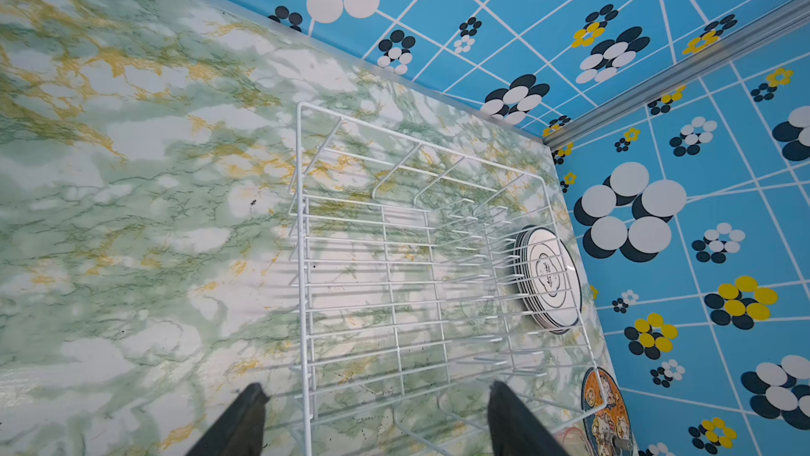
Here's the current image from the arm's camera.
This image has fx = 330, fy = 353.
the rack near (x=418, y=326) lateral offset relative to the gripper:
right by 0.065 meters
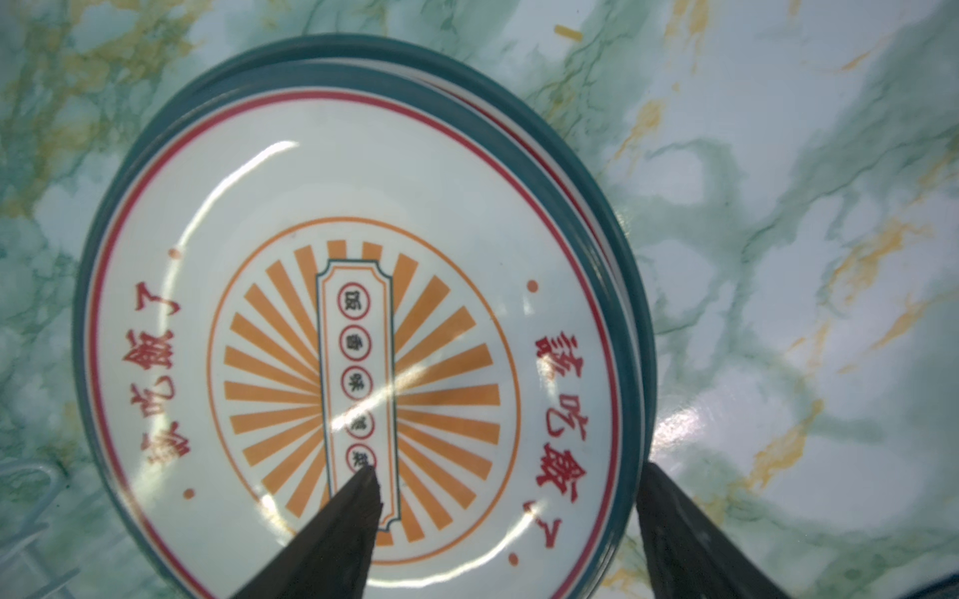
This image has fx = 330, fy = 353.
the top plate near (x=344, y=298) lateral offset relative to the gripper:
left by 0.049 meters
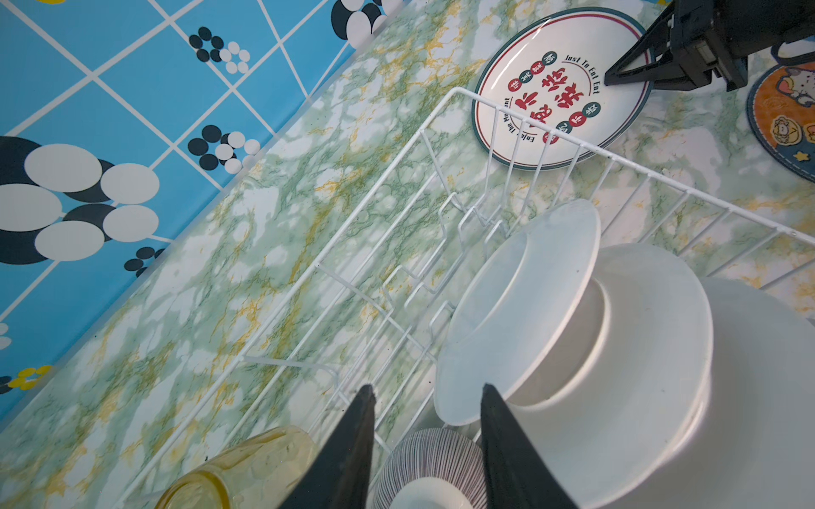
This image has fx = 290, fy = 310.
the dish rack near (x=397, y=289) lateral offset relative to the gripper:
left by 0.029 meters
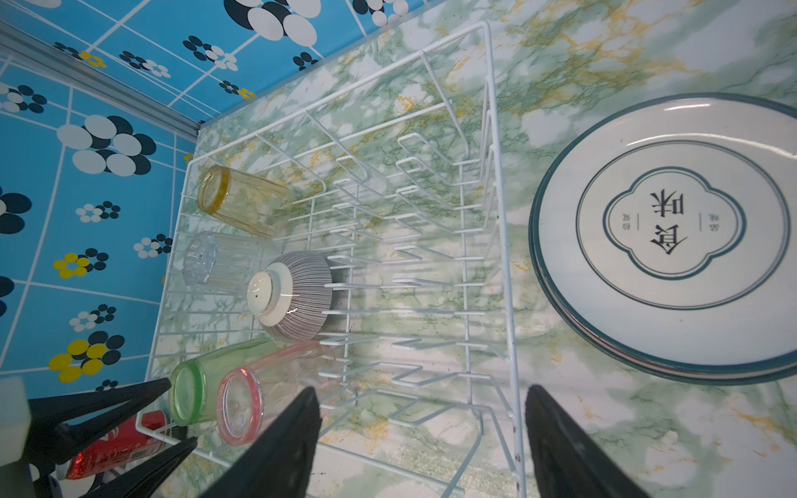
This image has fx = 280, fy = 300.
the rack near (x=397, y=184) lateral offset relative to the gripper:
left by 0.027 meters
